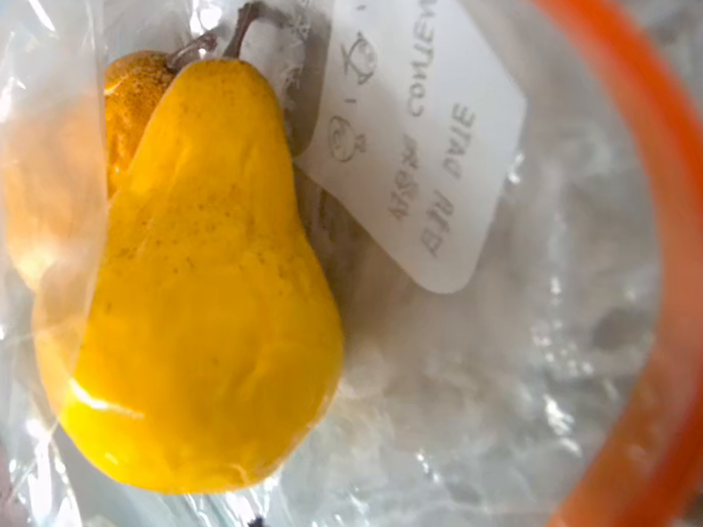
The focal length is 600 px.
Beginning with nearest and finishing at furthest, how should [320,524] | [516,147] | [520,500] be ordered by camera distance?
[516,147] → [520,500] → [320,524]

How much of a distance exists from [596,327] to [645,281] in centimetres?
1.1

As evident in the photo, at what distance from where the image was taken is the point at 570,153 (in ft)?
0.334

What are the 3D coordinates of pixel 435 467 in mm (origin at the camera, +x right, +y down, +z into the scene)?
(16, 41, 146)

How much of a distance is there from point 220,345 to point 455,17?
6.8 cm

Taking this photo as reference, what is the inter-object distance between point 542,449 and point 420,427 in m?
0.030

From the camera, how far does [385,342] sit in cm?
14.8

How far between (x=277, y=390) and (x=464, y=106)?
0.059m

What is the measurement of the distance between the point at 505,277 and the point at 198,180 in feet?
0.198

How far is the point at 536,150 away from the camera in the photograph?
10.5cm

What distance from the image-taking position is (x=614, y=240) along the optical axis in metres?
0.101

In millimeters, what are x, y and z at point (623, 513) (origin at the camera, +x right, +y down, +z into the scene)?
(40, 36, 113)

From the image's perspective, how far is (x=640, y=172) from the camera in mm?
95

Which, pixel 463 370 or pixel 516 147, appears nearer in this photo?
pixel 516 147

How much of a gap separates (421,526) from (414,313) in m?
0.051

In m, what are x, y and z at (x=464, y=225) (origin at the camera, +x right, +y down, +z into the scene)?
(0.019, -0.007, 0.120)

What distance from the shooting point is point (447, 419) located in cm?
13.8

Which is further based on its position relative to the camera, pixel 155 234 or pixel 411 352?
pixel 411 352

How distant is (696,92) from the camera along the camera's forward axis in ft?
0.288

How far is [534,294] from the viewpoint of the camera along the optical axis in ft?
0.373

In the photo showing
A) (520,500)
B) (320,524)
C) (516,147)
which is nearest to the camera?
(516,147)

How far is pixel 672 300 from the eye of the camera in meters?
0.098
